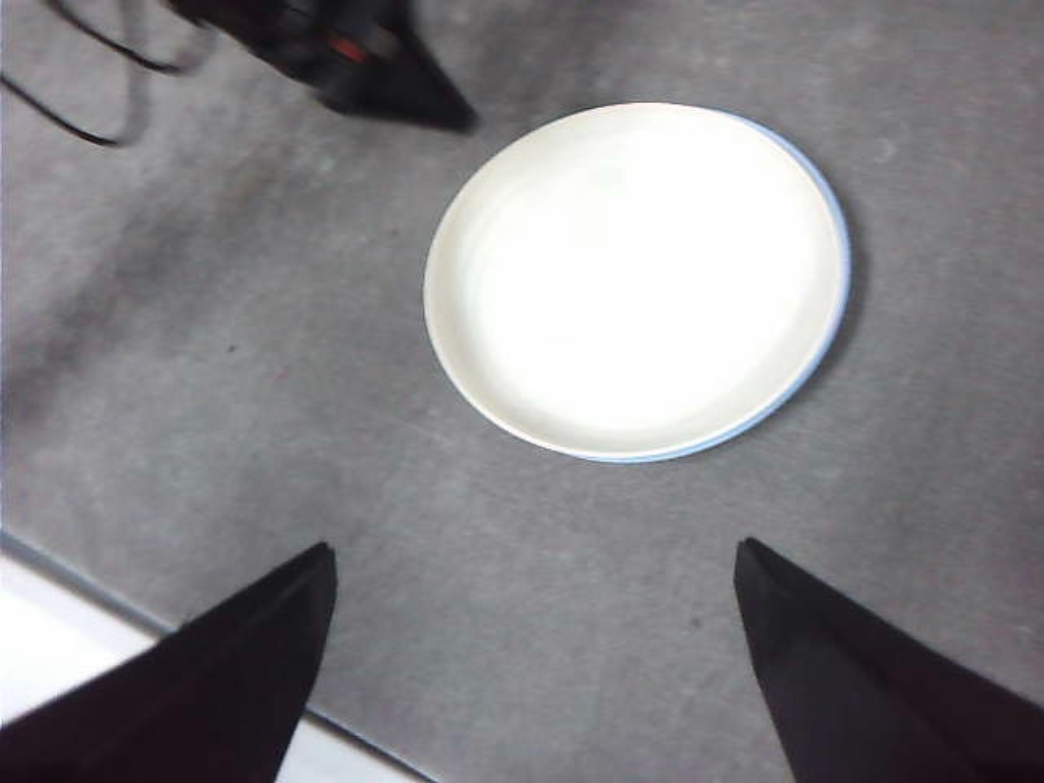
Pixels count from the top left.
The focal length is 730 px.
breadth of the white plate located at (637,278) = 0.217 meters
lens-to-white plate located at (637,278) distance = 0.393 meters
